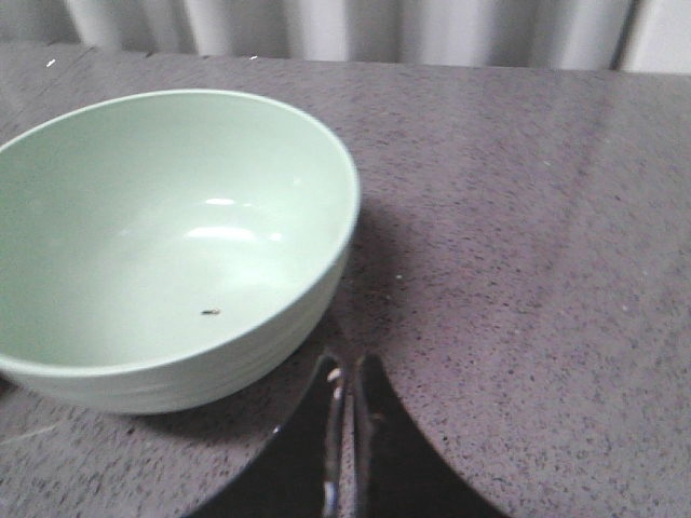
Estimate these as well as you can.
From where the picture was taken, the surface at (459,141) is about 0.439 m away.
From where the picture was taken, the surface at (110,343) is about 0.280 m away.
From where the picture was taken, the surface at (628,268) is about 0.335 m away.
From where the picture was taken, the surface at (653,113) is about 0.462 m away.
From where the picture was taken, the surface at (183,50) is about 0.582 m away.
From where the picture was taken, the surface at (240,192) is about 0.337 m away.
